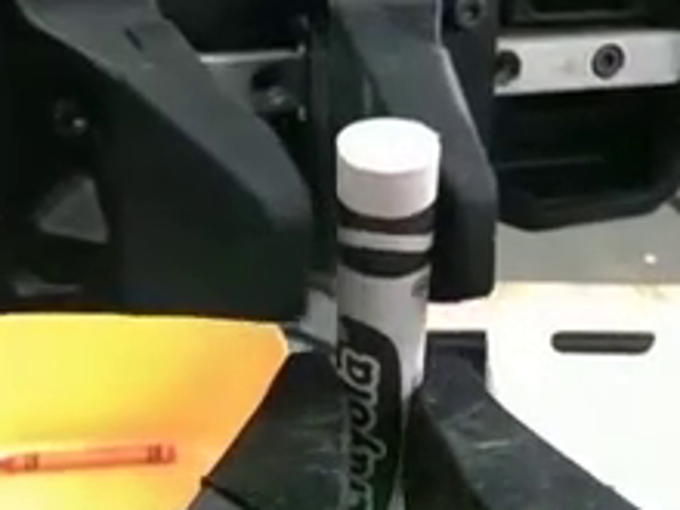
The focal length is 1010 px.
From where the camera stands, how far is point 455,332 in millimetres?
627

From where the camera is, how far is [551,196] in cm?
18.5

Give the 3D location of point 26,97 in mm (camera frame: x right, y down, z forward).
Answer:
(-42, -21, 134)

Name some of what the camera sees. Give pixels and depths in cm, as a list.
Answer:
- white crayon [375, 440]: 9.9 cm
- orange tray [38, 440]: 50.8 cm

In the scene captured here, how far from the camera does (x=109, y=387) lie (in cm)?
50.9

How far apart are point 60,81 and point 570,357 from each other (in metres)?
0.430

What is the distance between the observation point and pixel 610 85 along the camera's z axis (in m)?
0.175

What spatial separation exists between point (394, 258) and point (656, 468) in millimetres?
380

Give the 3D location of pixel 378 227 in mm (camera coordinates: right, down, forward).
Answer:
(3, -3, 90)

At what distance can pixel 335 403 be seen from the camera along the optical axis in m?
0.094

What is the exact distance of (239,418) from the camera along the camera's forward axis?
0.503 m

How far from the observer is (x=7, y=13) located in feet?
0.416

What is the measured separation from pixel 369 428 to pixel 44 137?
6.7 centimetres

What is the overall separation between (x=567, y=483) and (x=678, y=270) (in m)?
2.965

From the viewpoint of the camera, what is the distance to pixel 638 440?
0.459 meters
